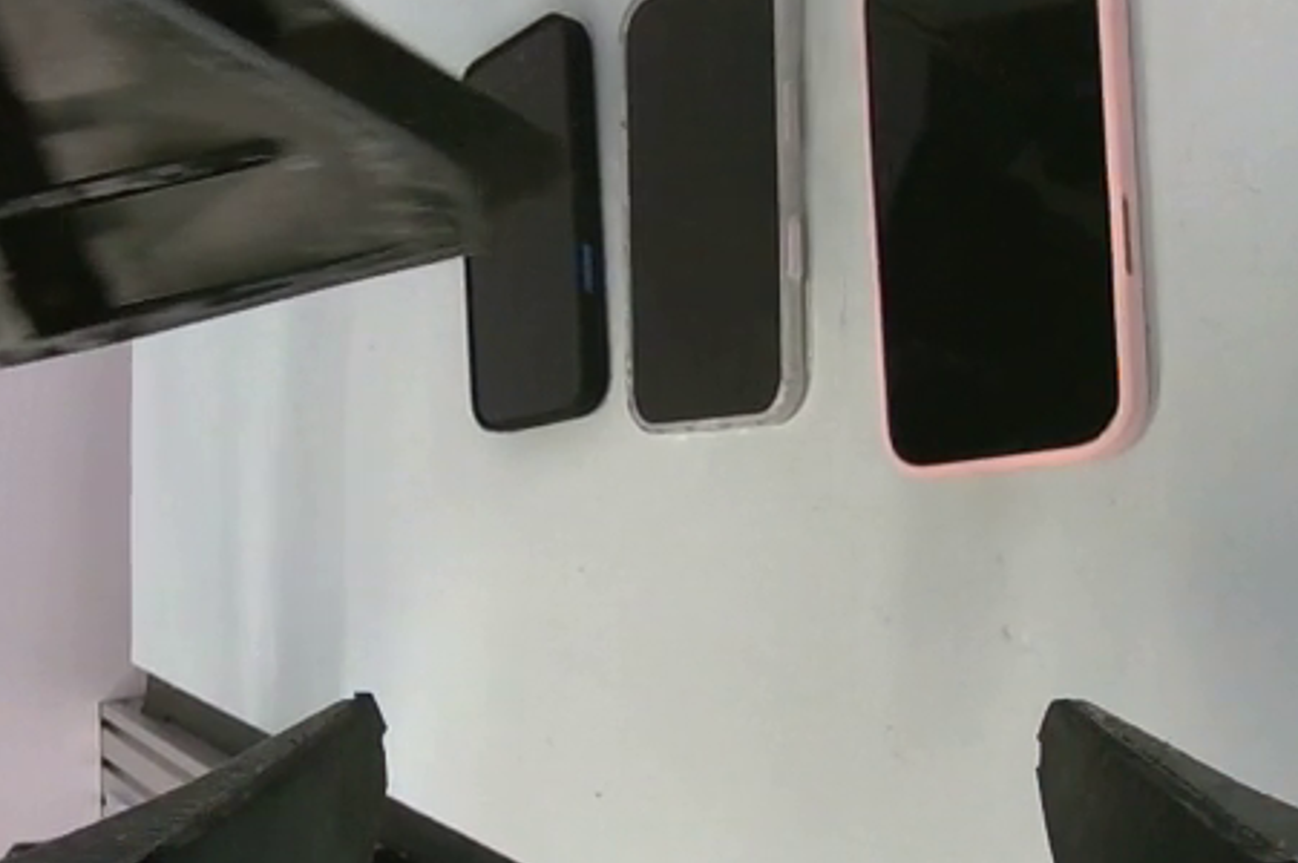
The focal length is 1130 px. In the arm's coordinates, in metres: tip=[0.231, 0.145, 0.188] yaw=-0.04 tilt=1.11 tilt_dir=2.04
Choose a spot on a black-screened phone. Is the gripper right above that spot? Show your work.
Black-screened phone: at (997, 171)
Going straight down, the gripper lands at: (1214, 666)
Gap right in the picture ≈ -0.048 m
Gap up in the picture ≈ 0.129 m
Picture right, in the arm's axes = (cos(yaw), sin(yaw)) = (cos(-0.04), sin(-0.04)) = (0.999, -0.040)
Picture up, in the arm's axes = (-sin(yaw), cos(yaw)) = (0.040, 0.999)
Move = gap right × picture right + gap up × picture up = -0.048 × (0.999, -0.040) + 0.129 × (0.040, 0.999) = (-0.043, 0.131) m
Target = tip + move = (0.231, 0.145) + (-0.043, 0.131) = (0.188, 0.276) m
Distance to move = √((-0.043)² + 0.131²) = 0.138 m
Lined up (within 0.02 m)? 0.138 ≥ 0.02, so no
